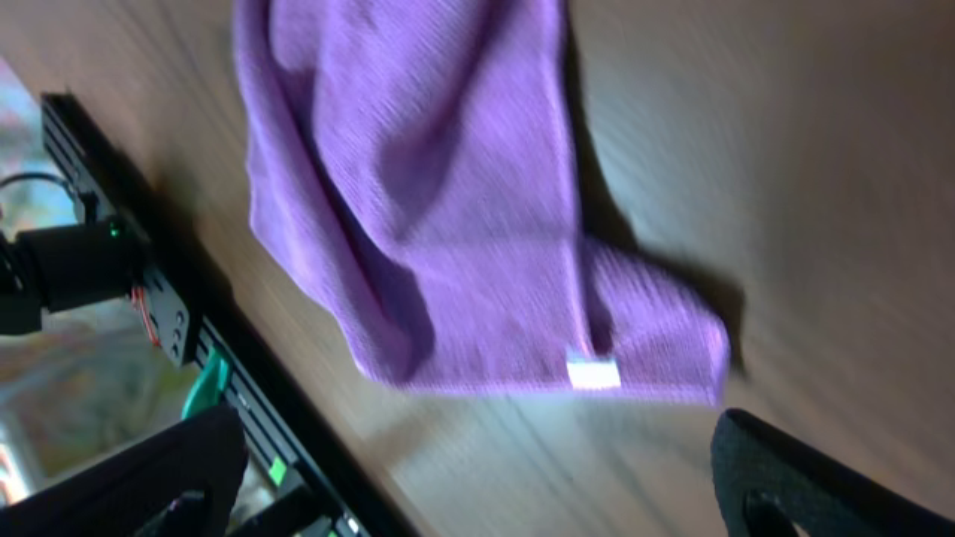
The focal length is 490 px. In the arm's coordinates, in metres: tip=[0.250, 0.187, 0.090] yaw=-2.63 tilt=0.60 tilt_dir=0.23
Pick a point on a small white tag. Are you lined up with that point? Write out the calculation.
Small white tag: at (594, 375)
Going straight down, the gripper lands at: (623, 306)
Offset right in the image ≈ -0.009 m
Offset up in the image ≈ -0.030 m
Image right, in the arm's axes = (cos(yaw), sin(yaw)) = (cos(-2.63), sin(-2.63)) = (-0.872, -0.490)
Image up, in the arm's axes = (-sin(yaw), cos(yaw)) = (0.490, -0.872)
Move = offset right × image right + offset up × image up = -0.009 × (-0.872, -0.490) + (-0.030) × (0.490, -0.872) = (-0.007, 0.031) m
New position = tip + move = (0.250, 0.187) + (-0.007, 0.031) = (0.243, 0.218) m
Length of the move = √((-0.007)² + 0.031²) = 0.032 m
Lined up (within 0.02 m)? 0.032 ≥ 0.02, so no
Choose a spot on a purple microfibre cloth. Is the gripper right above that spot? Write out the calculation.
Purple microfibre cloth: at (415, 203)
Going straight down, the gripper lands at: (623, 306)
Offset right in the image ≈ -0.082 m
Offset up in the image ≈ 0.031 m
Image right, in the arm's axes = (cos(yaw), sin(yaw)) = (cos(-2.63), sin(-2.63)) = (-0.872, -0.490)
Image up, in the arm's axes = (-sin(yaw), cos(yaw)) = (0.490, -0.872)
Move = offset right × image right + offset up × image up = -0.082 × (-0.872, -0.490) + 0.031 × (0.490, -0.872) = (0.087, 0.013) m
New position = tip + move = (0.250, 0.187) + (0.087, 0.013) = (0.337, 0.200) m
Length of the move = √(0.087² + 0.013²) = 0.088 m
Lined up (within 0.02 m)? 0.088 ≥ 0.02, so no
